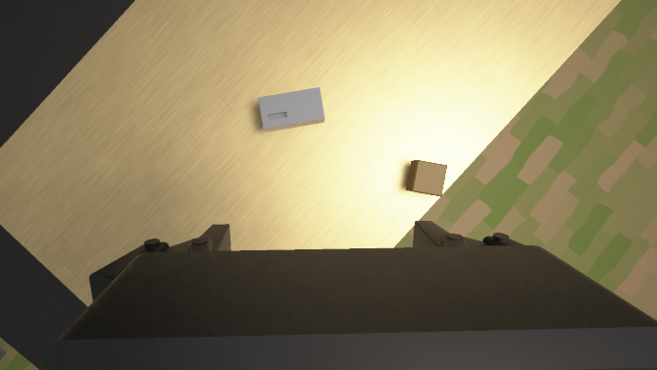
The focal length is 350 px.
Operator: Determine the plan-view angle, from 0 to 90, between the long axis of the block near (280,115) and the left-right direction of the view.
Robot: 9°
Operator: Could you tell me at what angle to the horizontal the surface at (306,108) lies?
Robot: 0°
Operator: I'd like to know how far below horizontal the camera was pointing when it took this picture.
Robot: 86°
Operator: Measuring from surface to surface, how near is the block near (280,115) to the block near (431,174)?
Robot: 10.7 cm
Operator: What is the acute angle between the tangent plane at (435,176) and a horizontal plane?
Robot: 0°
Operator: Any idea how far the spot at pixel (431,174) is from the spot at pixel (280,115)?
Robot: 17.2 cm
